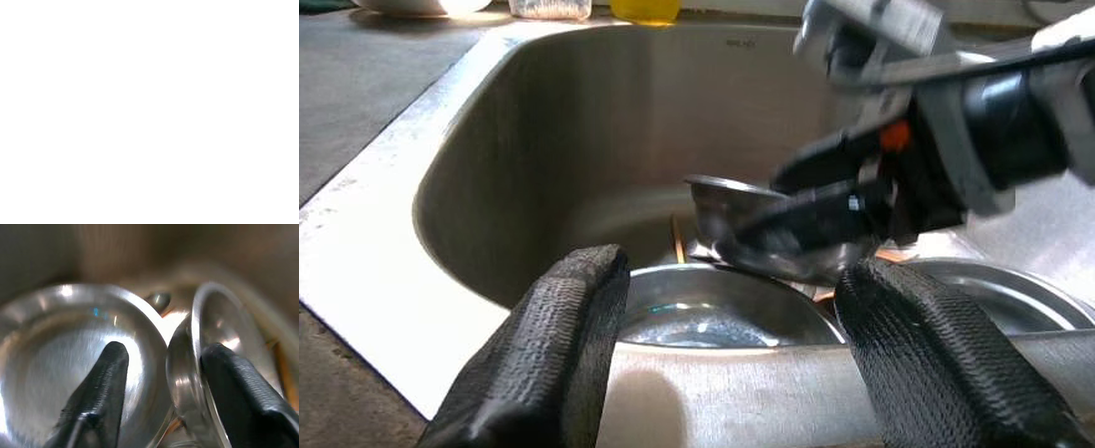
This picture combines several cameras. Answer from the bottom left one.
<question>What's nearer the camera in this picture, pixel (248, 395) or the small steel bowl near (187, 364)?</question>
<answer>Pixel (248, 395) is closer.</answer>
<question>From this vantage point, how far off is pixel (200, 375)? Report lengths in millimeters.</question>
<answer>It's roughly 95 mm from the lens.</answer>
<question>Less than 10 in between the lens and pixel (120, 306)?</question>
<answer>yes</answer>
